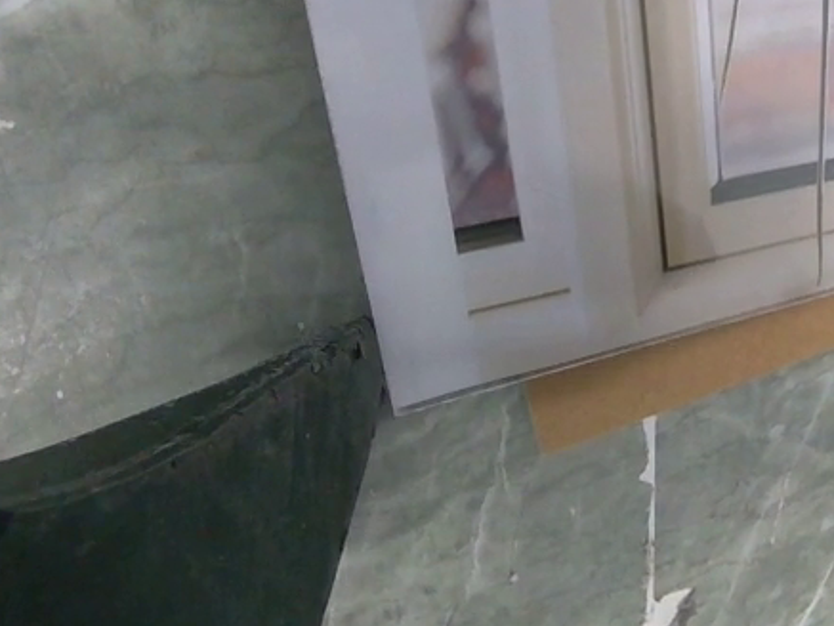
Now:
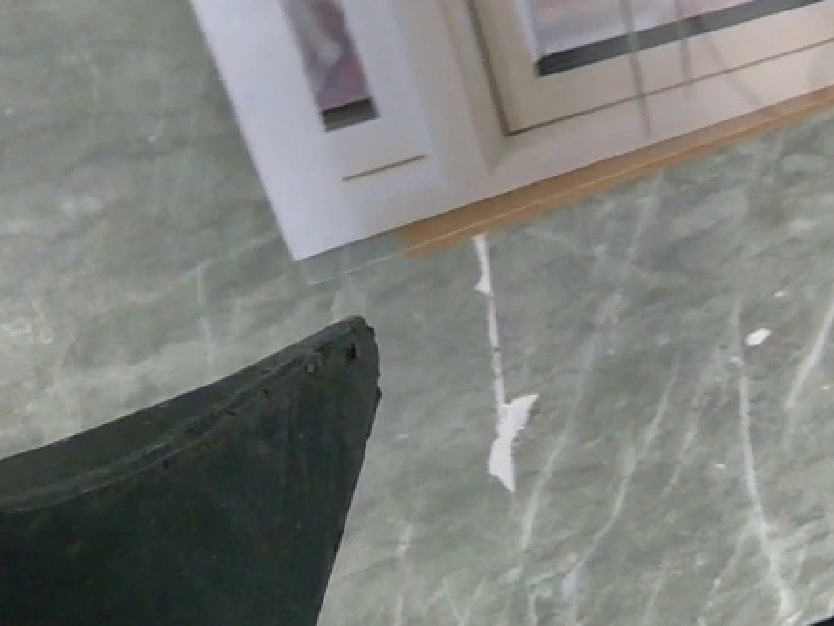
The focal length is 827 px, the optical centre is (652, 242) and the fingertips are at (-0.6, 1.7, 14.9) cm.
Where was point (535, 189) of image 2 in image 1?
[693, 341]
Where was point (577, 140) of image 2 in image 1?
[743, 282]
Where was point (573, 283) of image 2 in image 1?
[743, 468]
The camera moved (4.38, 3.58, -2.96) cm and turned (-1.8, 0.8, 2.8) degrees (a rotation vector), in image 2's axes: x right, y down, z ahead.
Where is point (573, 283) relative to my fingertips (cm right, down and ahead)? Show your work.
Same point in image 1: (743, 468)
Lens distortion: small
Corrected for the turn = (743, 468) rotated by (1.8, -0.8, -2.8) degrees = (741, 436)
Disparity in x = 741 − 573 = 168 px
Pixels from centre = 741 − 652 = 89 px
Depth = (focal length × move right − pixels from centre × move ahead) / disparity = (827 × 4.38 − 89 × (-2.96)) / 168 = (3622.26 − (-263.44)) / 168 = 3885.7 / 168 = 23.1 cm
Right of the camera = (x − centre x) × depth / focal length = (573 − 652) × 23.1 / 827 = -2.2 cm
Down from the camera = (y − centre y) × depth / focal length = (283 − 242) × 23.1 / 827 = 1.1 cm
From the fingertips = (right, down, depth) − fingertips = (-2.2, 1.1, 23.1) − (-0.6, 1.7, 14.9) = (-1.6, -0.6, 8.2) cm
If I closed now, would that point be between the fingertips? no
